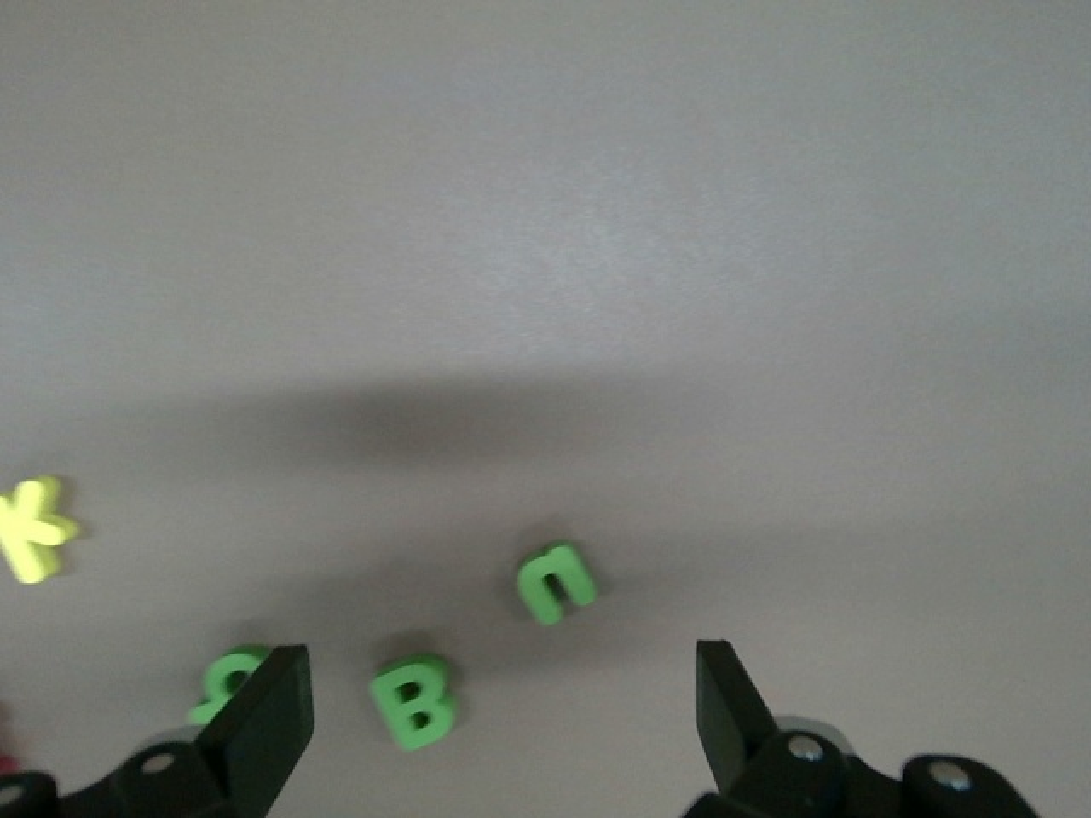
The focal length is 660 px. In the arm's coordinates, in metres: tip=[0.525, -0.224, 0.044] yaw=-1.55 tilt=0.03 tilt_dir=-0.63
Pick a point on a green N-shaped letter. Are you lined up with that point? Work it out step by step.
Green N-shaped letter: pixel (558, 563)
Spot straight below the gripper: (512, 584)
Error right in the picture ≈ 0.014 m
Error up in the picture ≈ 0.010 m
Picture right, in the arm's axes = (cos(yaw), sin(yaw)) = (cos(-1.55), sin(-1.55)) = (0.021, -1.000)
Picture up, in the arm's axes = (-sin(yaw), cos(yaw)) = (1.000, 0.021)
Move = error right × picture right + error up × picture up = 0.014 × (0.021, -1.000) + 0.010 × (1.000, 0.021) = (0.010, -0.014) m
Goal = tip + move = (0.525, -0.224) + (0.010, -0.014) = (0.535, -0.238) m
Length of the move = √(0.010² + (-0.014)²) = 0.017 m
Lined up (within 0.02 m)? 0.017 < 0.02, so yes
